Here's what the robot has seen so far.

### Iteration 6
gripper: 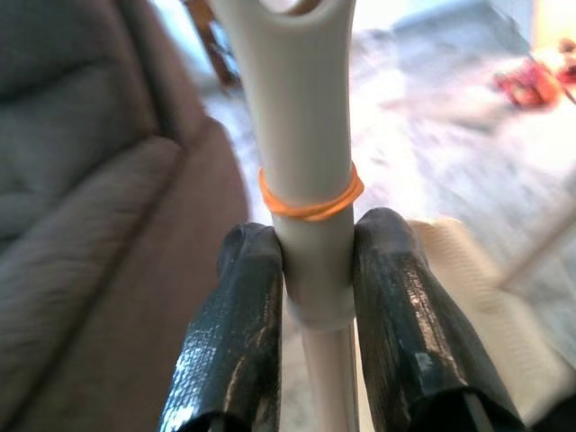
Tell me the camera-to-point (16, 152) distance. 34.6 inches
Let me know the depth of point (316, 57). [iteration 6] 2.4 inches
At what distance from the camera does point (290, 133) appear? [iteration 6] 2.8 inches

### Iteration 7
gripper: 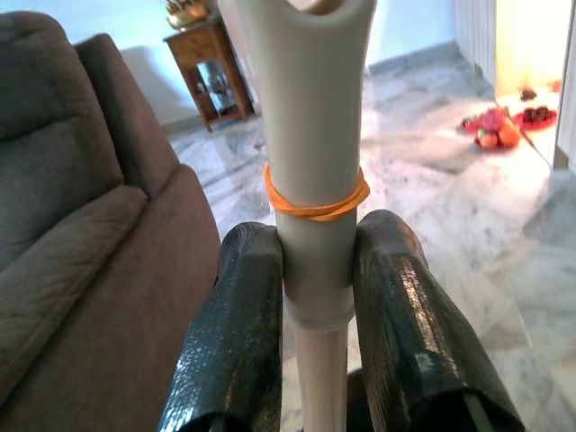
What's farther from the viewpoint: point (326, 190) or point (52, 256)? point (52, 256)
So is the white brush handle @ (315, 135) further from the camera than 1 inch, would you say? yes
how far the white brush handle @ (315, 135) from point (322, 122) 0.1 inches
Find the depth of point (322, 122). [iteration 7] 2.7 inches
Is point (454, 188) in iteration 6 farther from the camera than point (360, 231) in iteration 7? yes
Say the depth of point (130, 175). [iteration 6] 31.0 inches
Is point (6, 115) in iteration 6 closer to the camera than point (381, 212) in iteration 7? no
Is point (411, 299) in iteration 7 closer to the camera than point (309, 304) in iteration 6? yes
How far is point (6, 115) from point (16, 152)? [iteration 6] 3.4 inches
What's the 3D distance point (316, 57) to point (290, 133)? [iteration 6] 0.6 inches
